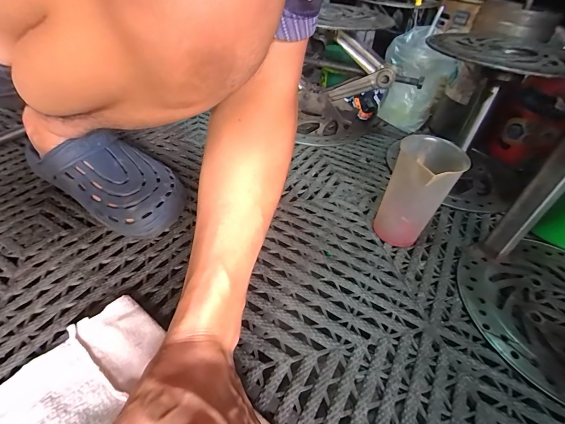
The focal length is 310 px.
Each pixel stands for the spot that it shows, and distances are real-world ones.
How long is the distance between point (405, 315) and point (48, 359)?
0.33 meters

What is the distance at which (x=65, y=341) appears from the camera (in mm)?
273

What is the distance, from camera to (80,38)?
0.14 metres

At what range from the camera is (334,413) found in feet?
0.81

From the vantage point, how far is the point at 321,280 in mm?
343

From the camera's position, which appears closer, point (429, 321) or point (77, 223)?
point (429, 321)

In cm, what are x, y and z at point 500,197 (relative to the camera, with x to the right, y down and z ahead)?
(34.2, -2.3, 47.8)

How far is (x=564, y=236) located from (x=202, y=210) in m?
0.45

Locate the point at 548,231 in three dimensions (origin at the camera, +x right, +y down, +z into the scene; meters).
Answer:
(0.349, 0.026, 0.401)

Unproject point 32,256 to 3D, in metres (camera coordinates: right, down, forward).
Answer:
(-0.278, 0.049, 0.338)

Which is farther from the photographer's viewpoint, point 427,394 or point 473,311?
point 473,311

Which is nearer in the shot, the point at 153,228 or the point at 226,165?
the point at 226,165

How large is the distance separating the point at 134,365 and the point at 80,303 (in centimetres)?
9.5

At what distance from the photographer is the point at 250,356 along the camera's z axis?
274mm

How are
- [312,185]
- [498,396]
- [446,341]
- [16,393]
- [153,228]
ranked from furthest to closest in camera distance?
[312,185], [153,228], [446,341], [498,396], [16,393]

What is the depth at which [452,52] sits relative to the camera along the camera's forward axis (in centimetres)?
37.8

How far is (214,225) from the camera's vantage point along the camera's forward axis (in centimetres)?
24.2

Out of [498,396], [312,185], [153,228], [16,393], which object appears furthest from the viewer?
[312,185]

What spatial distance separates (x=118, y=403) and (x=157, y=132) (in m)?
0.44

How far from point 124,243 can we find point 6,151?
0.30 metres

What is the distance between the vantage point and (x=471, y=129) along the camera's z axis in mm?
479

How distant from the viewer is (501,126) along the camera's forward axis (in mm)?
583

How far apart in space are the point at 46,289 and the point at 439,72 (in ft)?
2.27
